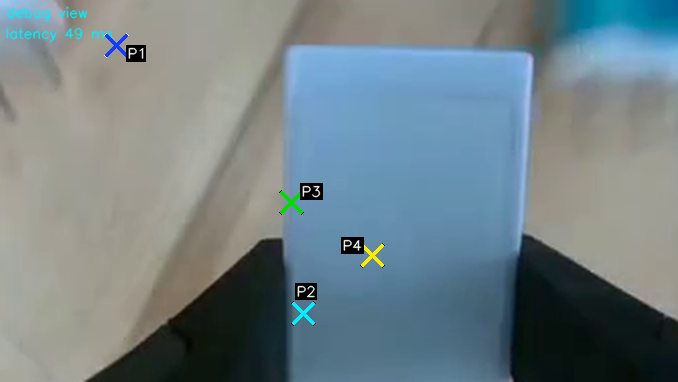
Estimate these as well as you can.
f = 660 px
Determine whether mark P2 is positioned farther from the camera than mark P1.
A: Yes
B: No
B
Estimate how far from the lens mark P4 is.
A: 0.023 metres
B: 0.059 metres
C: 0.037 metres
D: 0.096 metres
D
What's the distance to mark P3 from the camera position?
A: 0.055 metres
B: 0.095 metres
B
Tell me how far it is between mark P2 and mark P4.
0.013 metres
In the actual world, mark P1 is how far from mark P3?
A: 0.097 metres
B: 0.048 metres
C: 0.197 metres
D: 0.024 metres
A
